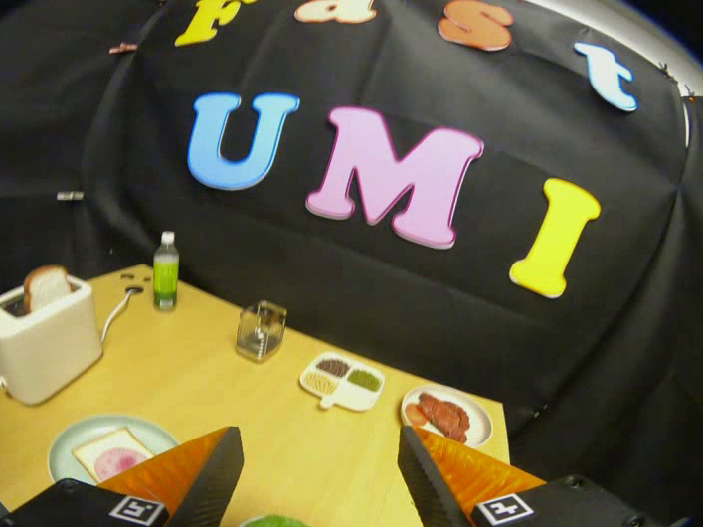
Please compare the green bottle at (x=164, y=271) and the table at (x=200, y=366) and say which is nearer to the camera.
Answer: The table.
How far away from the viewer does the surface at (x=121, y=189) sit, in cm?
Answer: Approximately 91.8 centimetres.
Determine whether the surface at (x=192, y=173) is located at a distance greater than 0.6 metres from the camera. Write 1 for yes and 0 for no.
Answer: 1
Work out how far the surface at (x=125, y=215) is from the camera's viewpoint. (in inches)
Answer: Approximately 36.7 inches.
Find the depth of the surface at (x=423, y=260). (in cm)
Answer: Approximately 71.5 centimetres.
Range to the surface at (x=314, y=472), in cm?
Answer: Approximately 36.2 centimetres.
